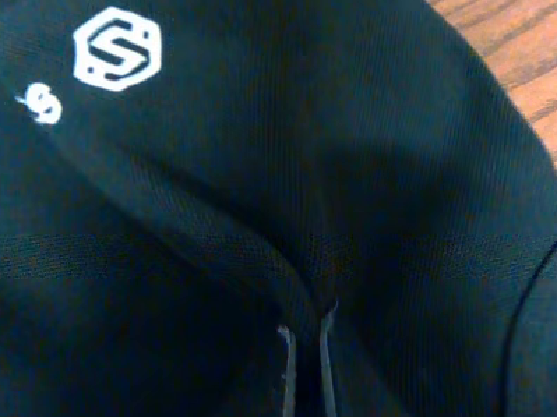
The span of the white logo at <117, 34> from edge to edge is 0.02 m.
